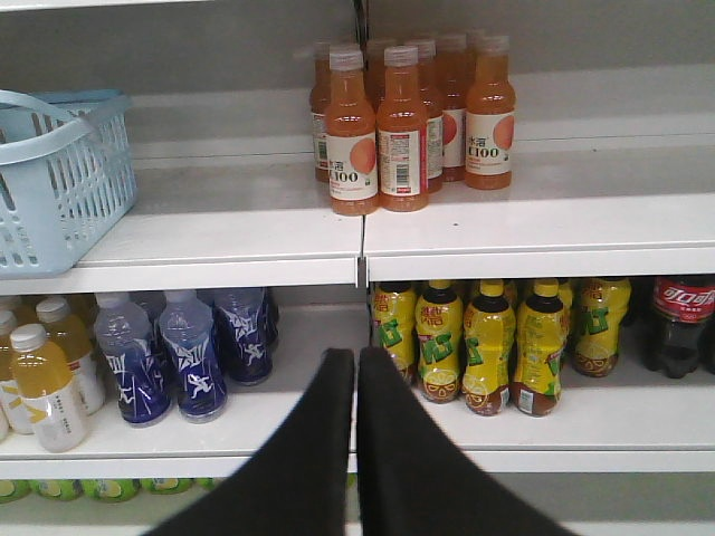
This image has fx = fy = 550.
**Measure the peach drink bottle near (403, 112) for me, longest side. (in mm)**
197 mm, roughly.

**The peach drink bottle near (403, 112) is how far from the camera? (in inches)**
The camera is 25.9 in from the peach drink bottle near (403, 112).

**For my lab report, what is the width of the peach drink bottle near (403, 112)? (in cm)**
Best guess: 5.8 cm.

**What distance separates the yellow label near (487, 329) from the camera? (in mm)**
About 722 mm.

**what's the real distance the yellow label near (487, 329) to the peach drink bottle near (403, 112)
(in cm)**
They're about 29.9 cm apart.

